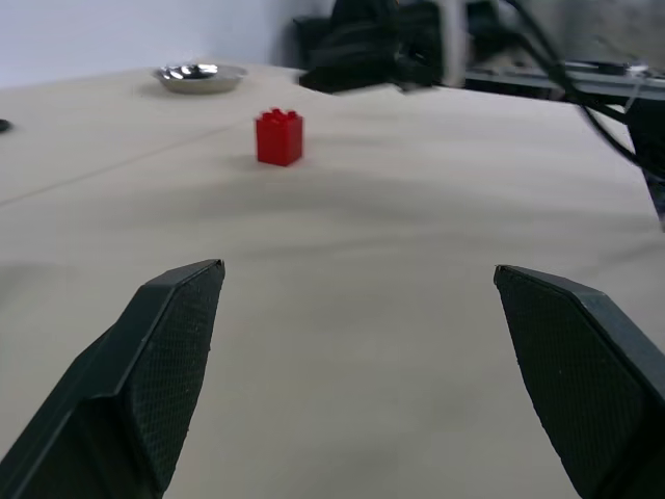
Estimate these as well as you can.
Tell me the width of the red cube in the real world. A rough figure will do.
42 mm.

Along the viewing direction, how far away is the red cube? A rough figure will do.
355 mm.

